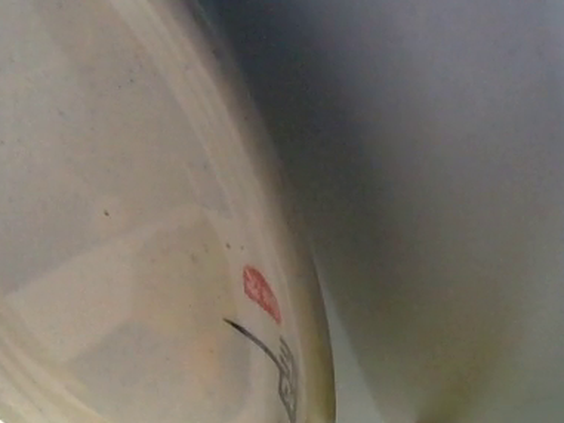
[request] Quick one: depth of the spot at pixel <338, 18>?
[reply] 6.7 centimetres or so.
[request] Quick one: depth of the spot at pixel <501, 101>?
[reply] 5.9 centimetres or so.
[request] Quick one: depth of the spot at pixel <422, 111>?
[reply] 6.5 centimetres or so.
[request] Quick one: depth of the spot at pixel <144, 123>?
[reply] 8.7 centimetres or so.
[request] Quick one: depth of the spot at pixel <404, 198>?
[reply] 7.1 centimetres or so.
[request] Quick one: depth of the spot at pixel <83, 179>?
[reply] 10.2 centimetres or so.
